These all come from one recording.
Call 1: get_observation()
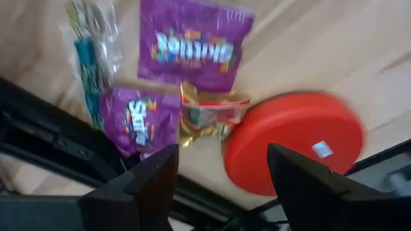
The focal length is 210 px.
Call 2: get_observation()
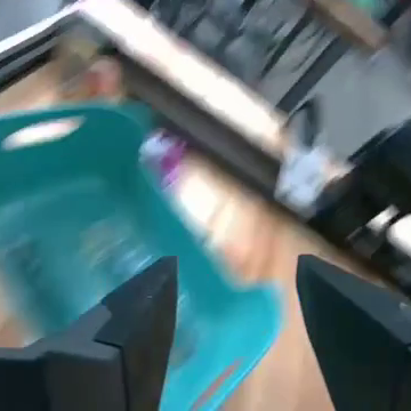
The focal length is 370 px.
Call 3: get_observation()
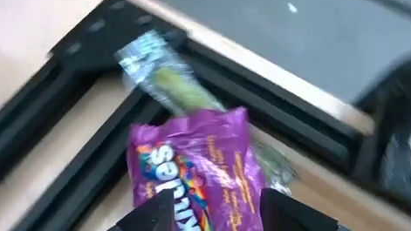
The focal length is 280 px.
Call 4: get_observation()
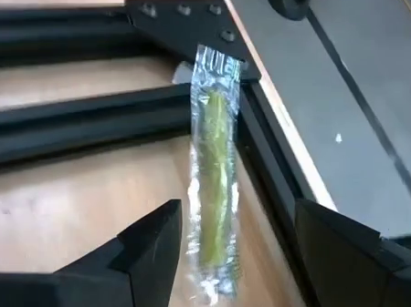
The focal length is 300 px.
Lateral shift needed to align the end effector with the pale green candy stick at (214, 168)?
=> Left: 1.1 cm.
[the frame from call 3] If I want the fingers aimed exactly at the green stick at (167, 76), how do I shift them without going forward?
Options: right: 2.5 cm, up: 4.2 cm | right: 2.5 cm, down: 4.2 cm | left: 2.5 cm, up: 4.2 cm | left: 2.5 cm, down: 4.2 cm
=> left: 2.5 cm, up: 4.2 cm
